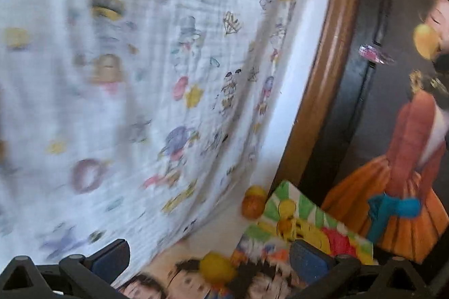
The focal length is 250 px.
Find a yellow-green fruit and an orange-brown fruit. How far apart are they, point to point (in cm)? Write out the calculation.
Yellow-green fruit: at (216, 266), depth ≈ 42.7 cm
Orange-brown fruit: at (252, 205), depth ≈ 65.9 cm
Difference across the image ≈ 13.4 cm
Depth difference = 65.9 − 42.7 = 23.2 cm
Distance = √(difference across the image² + depth difference²) = √(13.4² + 23.2²) = 26.8 cm
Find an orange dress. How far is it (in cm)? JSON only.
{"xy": [411, 165], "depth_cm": 71.9}
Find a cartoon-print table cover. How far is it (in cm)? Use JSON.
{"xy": [326, 230], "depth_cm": 68.2}
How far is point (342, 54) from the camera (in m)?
0.54
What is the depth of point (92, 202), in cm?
22.7
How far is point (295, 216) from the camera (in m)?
0.71
